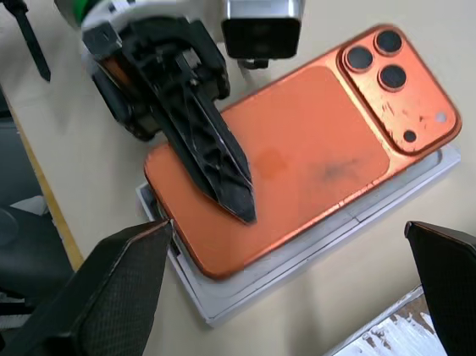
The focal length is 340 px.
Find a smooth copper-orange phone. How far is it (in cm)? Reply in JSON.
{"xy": [360, 113], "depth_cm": 18.2}
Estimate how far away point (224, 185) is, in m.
0.16
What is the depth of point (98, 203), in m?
0.22
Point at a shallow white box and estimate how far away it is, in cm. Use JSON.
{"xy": [217, 299], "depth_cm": 18.5}
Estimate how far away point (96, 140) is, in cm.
23.7
